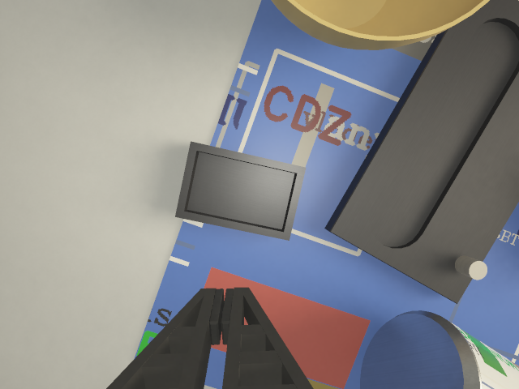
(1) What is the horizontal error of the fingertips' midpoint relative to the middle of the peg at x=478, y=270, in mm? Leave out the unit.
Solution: 146
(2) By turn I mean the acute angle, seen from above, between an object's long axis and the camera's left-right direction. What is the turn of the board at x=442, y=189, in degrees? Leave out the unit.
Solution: 60
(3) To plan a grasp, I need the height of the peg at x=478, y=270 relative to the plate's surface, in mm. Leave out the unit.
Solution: 11
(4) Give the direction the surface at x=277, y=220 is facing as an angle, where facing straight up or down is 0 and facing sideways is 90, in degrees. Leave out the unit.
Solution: 0
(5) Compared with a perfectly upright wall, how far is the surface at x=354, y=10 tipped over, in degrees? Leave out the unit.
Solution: 90
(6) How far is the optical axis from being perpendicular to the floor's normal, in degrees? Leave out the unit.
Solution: 85
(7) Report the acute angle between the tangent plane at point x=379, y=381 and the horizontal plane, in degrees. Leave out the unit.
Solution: 90
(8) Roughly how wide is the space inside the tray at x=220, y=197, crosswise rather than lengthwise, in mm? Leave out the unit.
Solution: 36
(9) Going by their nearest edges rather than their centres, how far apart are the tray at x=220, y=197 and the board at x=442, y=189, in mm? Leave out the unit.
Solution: 24
